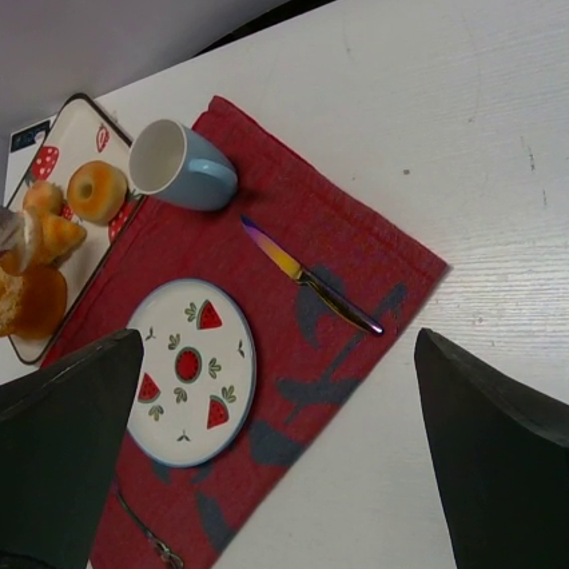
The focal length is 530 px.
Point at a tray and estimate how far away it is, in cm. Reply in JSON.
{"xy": [83, 135], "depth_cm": 77.8}
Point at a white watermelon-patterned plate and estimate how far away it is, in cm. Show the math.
Position in the image: (197, 377)
Edge pixels: (192, 279), (192, 465)
Size in pixels = 465 − 279 = 186 px
True size ≈ 20.4 cm
Depth = focal length × true size ÷ size in pixels = 530 × 20.4 ÷ 186 = 58.1 cm
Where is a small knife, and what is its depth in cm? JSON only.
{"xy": [301, 275], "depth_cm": 53.3}
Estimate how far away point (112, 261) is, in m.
0.683
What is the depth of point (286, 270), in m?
0.544
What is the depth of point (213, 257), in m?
0.596
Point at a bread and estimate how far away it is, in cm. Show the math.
Position in the image: (99, 183)
Edge pixels: (83, 218), (109, 166)
Size in pixels = √((109 − 83)² + (218 − 166)²) = 58 px
True size ≈ 8.0 cm
Depth = focal length × true size ÷ size in pixels = 530 × 8.0 ÷ 58 = 73.1 cm
